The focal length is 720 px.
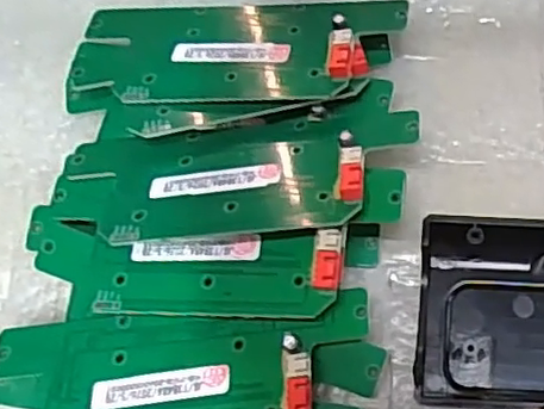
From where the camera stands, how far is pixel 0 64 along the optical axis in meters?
0.353

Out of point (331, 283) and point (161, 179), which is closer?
point (331, 283)

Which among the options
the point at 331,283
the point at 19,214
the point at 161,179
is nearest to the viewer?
the point at 331,283

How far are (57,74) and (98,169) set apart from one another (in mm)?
60

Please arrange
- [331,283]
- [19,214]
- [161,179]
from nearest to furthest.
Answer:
[331,283] → [161,179] → [19,214]

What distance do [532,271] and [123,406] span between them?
0.157 metres

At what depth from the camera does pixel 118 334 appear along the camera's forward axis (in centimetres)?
28.8

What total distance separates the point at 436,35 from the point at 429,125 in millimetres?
46

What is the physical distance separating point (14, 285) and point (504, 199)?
0.198 metres

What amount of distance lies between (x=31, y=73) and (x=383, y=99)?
15.6cm

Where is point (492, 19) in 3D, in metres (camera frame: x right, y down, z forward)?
(0.099, -0.084, 0.313)

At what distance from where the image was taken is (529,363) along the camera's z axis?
0.258 metres

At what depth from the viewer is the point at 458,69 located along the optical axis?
308mm

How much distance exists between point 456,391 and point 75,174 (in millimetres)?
171

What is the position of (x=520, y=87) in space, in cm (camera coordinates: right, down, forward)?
(10.7, -5.1, 29.7)

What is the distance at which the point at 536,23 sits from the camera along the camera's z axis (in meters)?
0.306

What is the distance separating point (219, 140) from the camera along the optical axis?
30.2cm

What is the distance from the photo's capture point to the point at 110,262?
29.0cm

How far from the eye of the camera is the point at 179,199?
0.929 ft

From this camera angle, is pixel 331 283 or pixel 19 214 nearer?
pixel 331 283

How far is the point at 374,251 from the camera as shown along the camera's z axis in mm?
285

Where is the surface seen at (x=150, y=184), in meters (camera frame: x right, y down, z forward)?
(-0.043, -0.008, 0.292)
